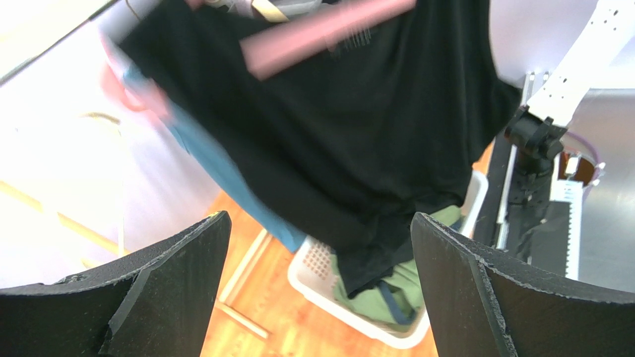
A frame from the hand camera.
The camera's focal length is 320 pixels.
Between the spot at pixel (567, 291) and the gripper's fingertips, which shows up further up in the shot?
The gripper's fingertips.
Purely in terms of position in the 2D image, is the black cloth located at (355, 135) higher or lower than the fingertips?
Higher.
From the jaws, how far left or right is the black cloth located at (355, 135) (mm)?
42 mm to the right.
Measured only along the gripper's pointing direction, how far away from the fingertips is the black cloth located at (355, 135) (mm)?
Around 230 mm.
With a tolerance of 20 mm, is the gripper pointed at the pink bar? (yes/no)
No.
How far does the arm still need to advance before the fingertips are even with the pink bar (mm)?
Around 215 mm.
